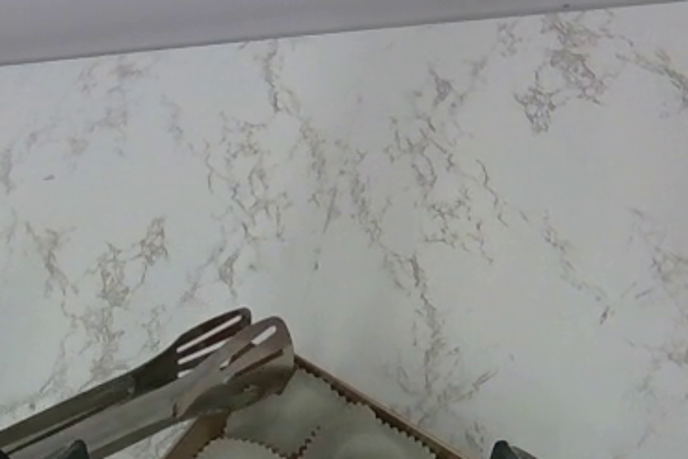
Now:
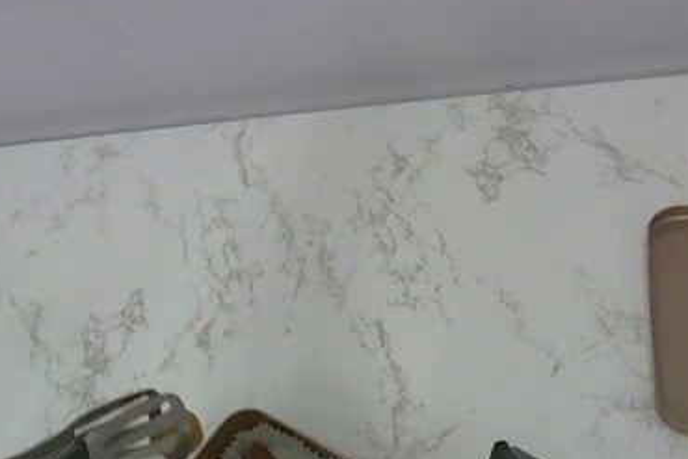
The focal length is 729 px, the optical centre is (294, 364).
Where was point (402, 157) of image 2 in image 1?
[445, 81]
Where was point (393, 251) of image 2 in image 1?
[432, 184]
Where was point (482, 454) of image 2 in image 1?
[520, 403]
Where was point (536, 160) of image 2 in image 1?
[592, 88]
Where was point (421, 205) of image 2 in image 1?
[464, 134]
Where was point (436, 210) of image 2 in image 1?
[480, 141]
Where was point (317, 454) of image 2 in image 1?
[344, 397]
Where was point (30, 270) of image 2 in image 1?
[47, 195]
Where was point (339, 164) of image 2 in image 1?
[376, 88]
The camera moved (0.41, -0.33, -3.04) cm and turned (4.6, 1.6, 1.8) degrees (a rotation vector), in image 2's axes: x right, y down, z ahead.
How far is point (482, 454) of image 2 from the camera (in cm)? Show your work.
In image 1: (520, 403)
Lens distortion: small
Without the rotation = (520, 403) rotated by (-4.6, -1.6, -1.8) degrees = (501, 455)
Parallax in x = 501 - 482 = 19 px
Pixels from centre = 501 - 294 = 207 px
Depth = (focal length × move right - pixels from centre × move ahead) / parallax = (729 × 0.41 - 207 × (-3.04)) / 19 = (298.89 - (-629.28)) / 19 = 928.17 / 19 = 48.9 cm
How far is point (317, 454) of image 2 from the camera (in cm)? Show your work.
In image 1: (344, 397)
Lens distortion: small
Without the rotation = (344, 397) rotated by (-4.6, -1.6, -1.8) degrees = (326, 455)
Parallax in x = 326 - 317 = 9 px, too small to triangulate
Depth by eye ≈ 48.1 cm
